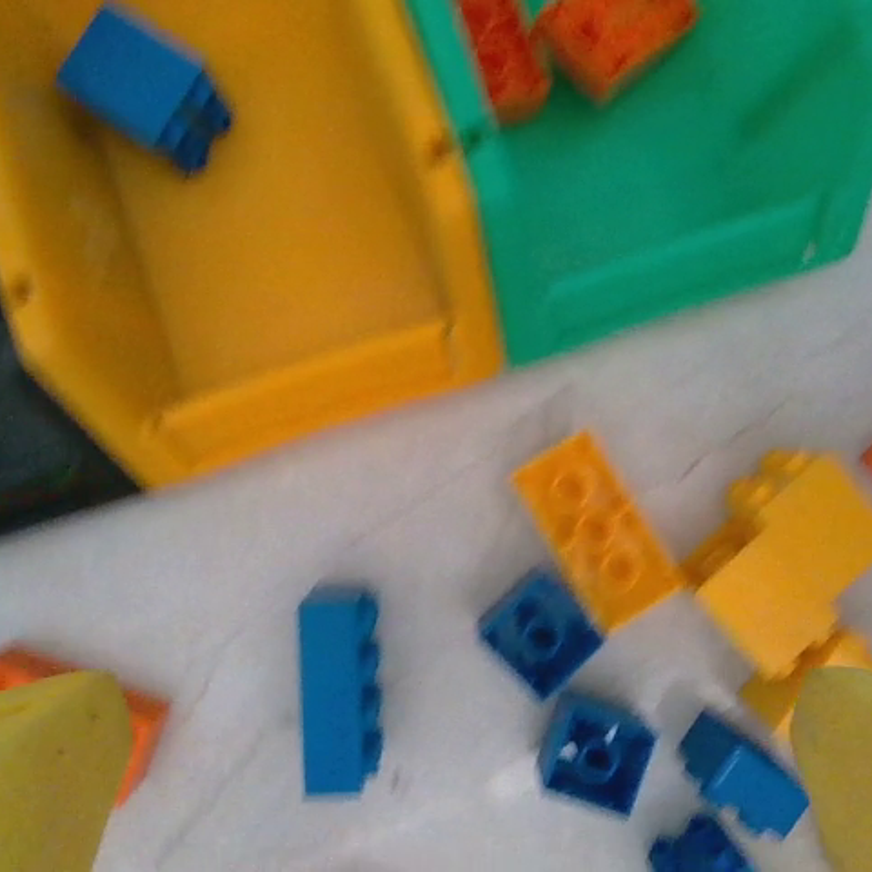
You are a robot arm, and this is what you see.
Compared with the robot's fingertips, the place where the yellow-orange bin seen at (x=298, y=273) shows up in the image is higher.
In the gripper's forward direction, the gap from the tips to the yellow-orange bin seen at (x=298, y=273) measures 189 mm.
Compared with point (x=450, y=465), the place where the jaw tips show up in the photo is lower.
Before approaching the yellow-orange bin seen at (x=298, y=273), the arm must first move 56 mm to the left and 13 mm up.
